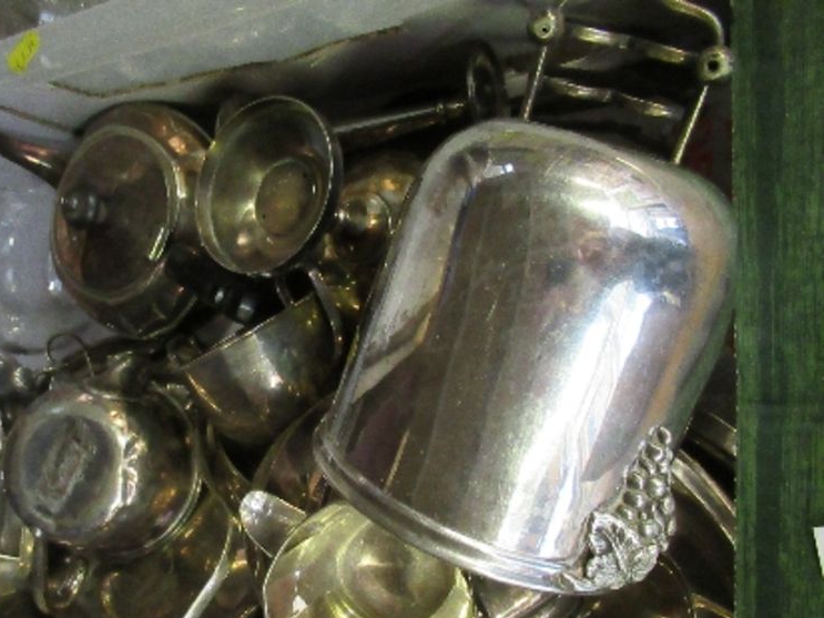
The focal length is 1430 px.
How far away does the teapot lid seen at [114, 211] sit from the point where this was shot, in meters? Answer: 0.809 meters.
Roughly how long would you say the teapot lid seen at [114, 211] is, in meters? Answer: 0.097 meters.
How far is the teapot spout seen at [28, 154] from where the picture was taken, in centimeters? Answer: 86.4 centimeters.
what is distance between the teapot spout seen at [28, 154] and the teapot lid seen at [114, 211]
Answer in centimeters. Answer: 9.0 centimeters.
